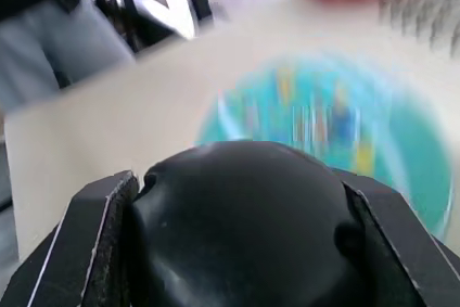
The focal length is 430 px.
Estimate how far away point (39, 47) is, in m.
1.10
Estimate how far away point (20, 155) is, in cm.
67.1
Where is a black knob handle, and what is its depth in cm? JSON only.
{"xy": [244, 226], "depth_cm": 6.9}
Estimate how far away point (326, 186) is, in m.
0.08
